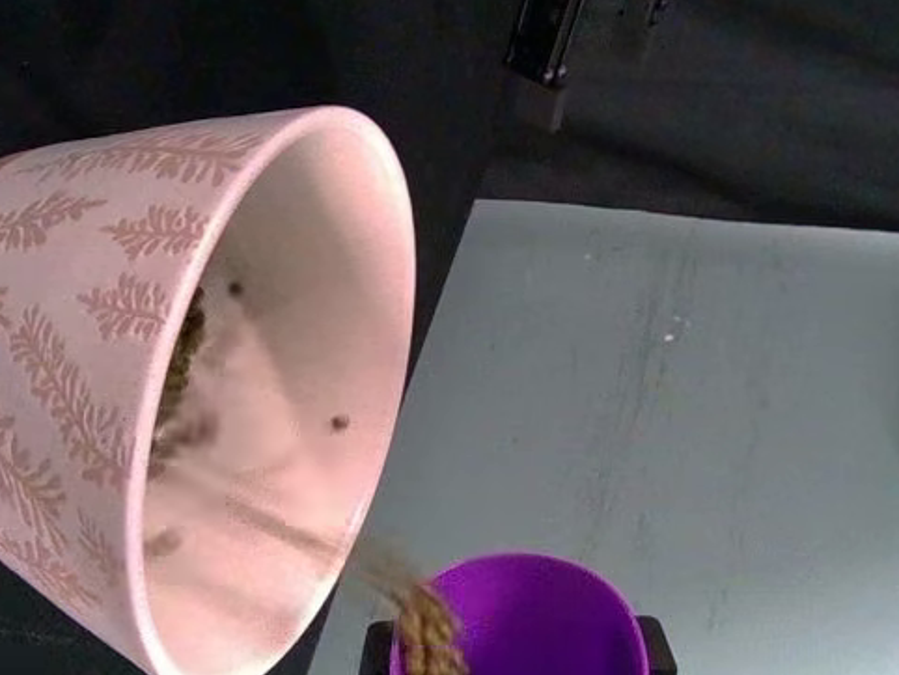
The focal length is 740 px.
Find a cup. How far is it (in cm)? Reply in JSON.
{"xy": [36, 301], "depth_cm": 12.6}
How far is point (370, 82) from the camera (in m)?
0.35
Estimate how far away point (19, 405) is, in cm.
12.5
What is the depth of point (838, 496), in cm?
73.7
